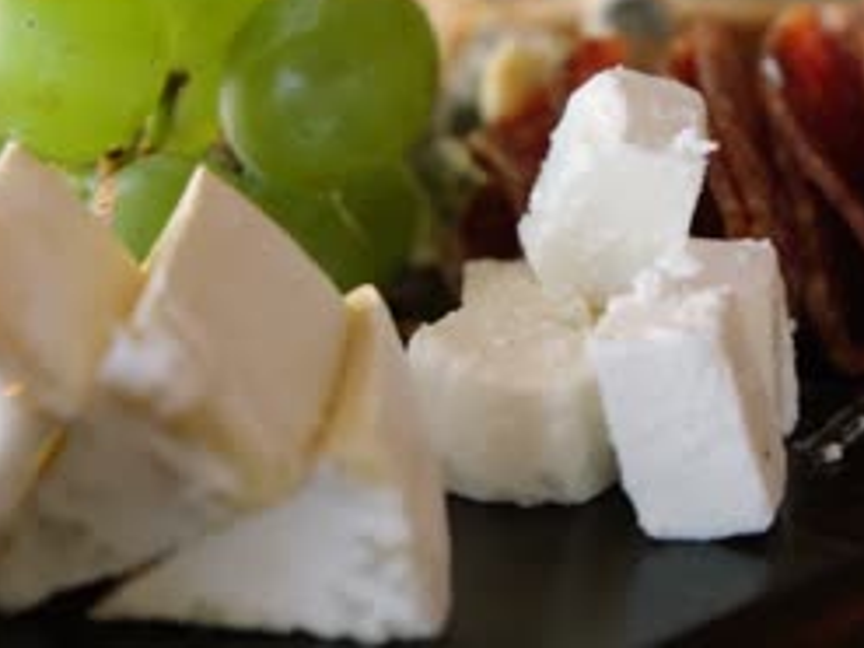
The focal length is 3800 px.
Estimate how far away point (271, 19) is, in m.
0.426
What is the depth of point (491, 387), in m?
0.388
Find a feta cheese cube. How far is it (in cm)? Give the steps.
Pixel: (687, 415)
Edges: (648, 292), (729, 534)
Apparent size = √((729 − 648)² + (534 − 292)²) = 255 px
Real size ≈ 2.5 cm
Depth = focal length × real size / apparent size = 3800 × 2.5 / 255 = 37.3 cm
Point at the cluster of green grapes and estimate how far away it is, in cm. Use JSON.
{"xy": [173, 78], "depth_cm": 43.4}
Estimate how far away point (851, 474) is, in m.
0.399
